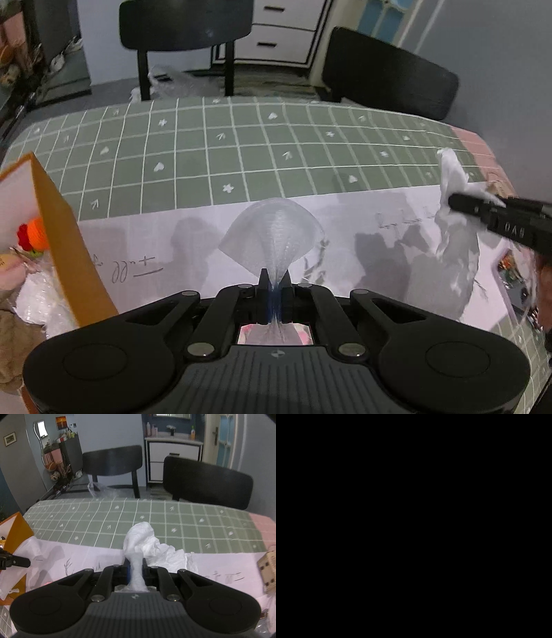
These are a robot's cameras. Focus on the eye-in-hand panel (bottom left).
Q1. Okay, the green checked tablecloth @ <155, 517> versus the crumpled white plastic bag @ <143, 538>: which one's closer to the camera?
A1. crumpled white plastic bag

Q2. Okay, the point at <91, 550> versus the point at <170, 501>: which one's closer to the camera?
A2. point at <91, 550>

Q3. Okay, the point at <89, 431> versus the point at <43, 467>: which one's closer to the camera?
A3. point at <89, 431>

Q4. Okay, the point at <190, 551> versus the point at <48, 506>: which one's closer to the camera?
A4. point at <190, 551>

